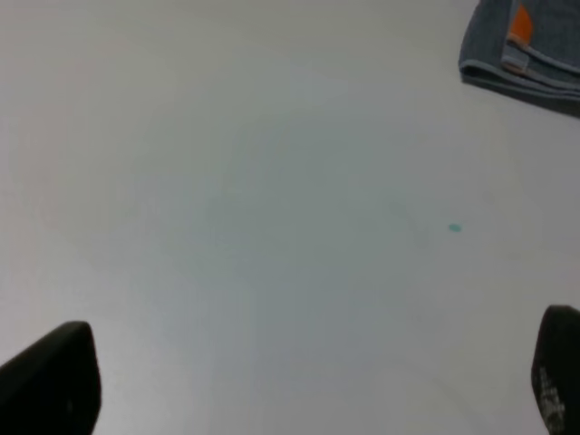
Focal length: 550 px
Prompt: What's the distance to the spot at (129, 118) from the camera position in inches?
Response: around 17.9 inches

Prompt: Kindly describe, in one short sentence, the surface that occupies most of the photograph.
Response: The surface is smooth, flat and pale grey or off-white.

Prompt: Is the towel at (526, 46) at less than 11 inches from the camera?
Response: no

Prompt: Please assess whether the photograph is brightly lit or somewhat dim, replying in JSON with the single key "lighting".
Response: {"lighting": "somewhat dim"}

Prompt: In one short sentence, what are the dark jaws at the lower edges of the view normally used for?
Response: They are normally used for grasping and holding objects.

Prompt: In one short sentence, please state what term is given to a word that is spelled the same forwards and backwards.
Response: Such a word is called a palindrome.

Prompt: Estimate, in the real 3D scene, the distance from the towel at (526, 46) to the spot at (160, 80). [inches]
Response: around 12.4 inches

